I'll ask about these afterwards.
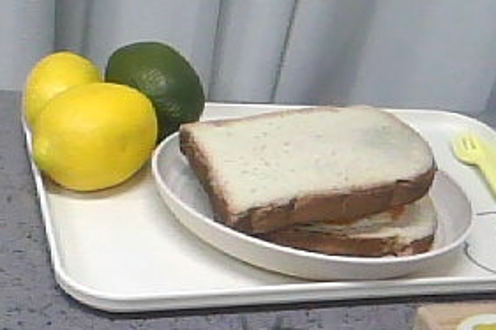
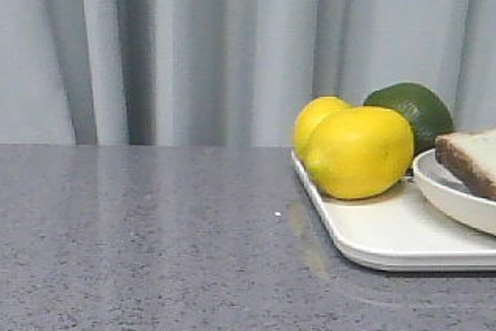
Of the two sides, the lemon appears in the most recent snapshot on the right.
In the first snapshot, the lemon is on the left.
